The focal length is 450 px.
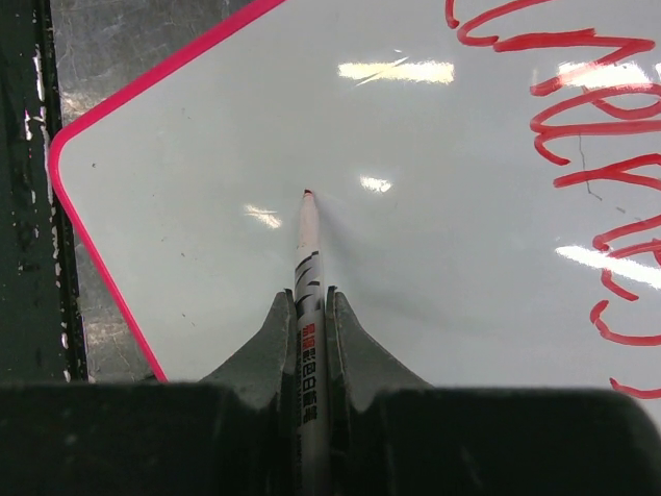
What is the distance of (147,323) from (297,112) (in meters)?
0.140

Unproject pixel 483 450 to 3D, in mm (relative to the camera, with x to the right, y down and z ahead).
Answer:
(11, 14, 32)

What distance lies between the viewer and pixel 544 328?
6.76 inches

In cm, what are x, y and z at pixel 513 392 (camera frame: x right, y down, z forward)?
(1.4, 1.1, 3.5)

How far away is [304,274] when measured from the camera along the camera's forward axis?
0.488 feet

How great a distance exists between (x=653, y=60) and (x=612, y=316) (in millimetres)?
85

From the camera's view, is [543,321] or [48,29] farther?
[48,29]

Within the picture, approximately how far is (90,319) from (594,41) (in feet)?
0.887

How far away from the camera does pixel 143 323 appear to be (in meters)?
0.236

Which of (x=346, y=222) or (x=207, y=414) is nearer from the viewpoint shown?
(x=207, y=414)

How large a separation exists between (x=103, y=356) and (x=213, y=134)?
0.517 feet

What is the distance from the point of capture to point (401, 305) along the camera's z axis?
0.186 meters

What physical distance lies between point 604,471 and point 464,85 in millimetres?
142

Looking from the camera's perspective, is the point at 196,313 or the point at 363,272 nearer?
the point at 363,272

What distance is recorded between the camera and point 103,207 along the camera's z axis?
0.220 metres

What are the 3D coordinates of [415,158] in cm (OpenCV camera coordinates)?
(3.1, -3.2, 16.5)

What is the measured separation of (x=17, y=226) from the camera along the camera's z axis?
0.241 m

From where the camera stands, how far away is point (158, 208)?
208 mm

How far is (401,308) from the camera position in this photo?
187 millimetres

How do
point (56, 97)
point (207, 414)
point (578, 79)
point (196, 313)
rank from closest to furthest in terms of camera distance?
1. point (207, 414)
2. point (578, 79)
3. point (196, 313)
4. point (56, 97)

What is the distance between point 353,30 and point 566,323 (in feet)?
0.431

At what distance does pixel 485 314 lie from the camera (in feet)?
0.580

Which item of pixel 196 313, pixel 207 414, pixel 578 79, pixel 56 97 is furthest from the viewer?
pixel 56 97
